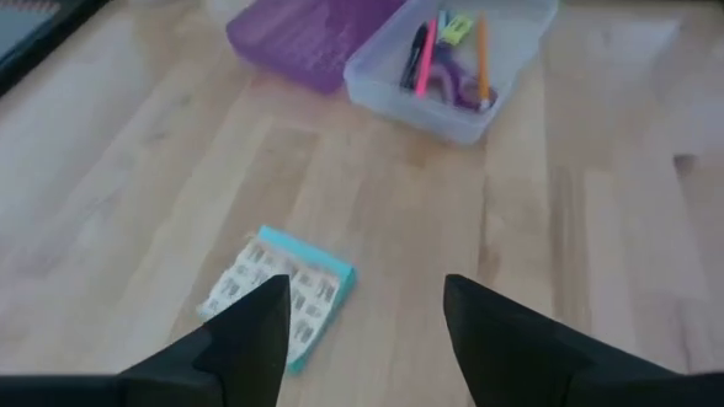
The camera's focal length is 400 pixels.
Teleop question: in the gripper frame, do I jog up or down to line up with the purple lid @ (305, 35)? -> up
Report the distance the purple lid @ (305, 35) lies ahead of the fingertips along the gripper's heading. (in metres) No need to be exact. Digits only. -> 0.35
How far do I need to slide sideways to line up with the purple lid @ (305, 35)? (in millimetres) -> 40 left
